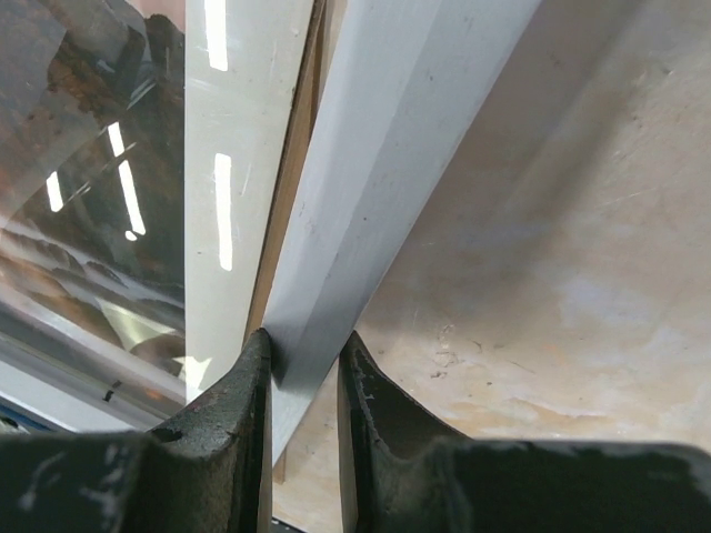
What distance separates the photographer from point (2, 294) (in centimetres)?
23.7

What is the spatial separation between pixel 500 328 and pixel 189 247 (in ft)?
0.320

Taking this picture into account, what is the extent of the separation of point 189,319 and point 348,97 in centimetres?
13.0

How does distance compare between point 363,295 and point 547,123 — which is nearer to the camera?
point 547,123

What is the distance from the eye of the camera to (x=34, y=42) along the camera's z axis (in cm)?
11.2

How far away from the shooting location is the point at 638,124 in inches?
3.39

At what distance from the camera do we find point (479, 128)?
9.6 cm

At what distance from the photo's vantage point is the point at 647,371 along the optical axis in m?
0.129

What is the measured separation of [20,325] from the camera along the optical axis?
0.846ft

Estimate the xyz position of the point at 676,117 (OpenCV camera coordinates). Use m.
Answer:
(0.054, -0.025, 0.084)

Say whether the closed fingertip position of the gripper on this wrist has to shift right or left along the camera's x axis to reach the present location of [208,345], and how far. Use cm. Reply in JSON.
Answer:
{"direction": "left", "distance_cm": 4.8}

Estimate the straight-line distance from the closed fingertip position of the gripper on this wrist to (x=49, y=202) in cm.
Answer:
10.4

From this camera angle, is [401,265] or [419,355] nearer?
[401,265]

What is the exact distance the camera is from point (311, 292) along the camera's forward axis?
115mm

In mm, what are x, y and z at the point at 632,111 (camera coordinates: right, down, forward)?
(47, -27, 85)

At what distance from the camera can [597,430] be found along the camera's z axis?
15.6cm

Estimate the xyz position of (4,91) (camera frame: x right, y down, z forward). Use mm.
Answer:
(-99, -49, 128)

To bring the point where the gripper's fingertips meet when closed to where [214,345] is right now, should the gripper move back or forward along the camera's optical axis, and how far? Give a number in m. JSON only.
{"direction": "forward", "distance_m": 0.047}

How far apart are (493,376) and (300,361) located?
63 mm

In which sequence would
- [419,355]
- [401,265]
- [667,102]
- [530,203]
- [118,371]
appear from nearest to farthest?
1. [667,102]
2. [530,203]
3. [401,265]
4. [419,355]
5. [118,371]

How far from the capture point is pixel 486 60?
8.0 centimetres

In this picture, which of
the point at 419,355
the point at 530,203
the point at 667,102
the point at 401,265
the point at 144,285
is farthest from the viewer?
the point at 144,285

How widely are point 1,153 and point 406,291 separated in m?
0.138

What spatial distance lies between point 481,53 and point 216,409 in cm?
7.4

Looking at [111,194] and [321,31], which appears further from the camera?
[111,194]

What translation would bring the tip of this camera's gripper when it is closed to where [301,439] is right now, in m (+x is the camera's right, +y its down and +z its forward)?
(-0.015, 0.068, 0.100)

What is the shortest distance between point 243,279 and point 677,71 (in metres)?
0.120
